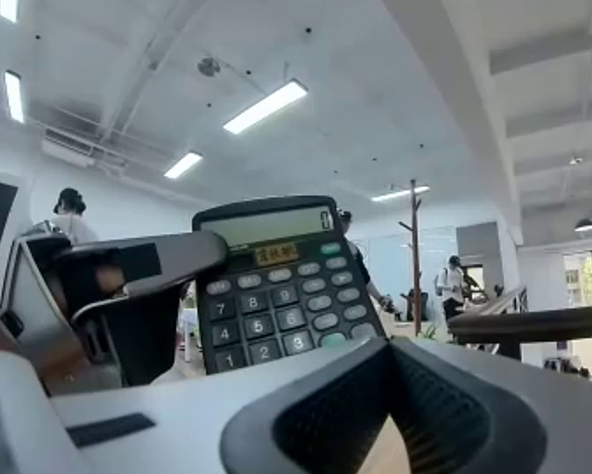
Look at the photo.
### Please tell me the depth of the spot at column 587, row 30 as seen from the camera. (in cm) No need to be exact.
I'd estimate 125 cm.

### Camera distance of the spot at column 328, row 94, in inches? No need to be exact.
About 136 in.

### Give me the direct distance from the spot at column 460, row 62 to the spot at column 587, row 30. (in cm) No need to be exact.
Looks like 278 cm.

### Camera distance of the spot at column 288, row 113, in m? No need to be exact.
The depth is 4.01 m.

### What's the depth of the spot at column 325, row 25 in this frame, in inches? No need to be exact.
Somewhere near 93 in.

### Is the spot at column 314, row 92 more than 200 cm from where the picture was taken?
Yes

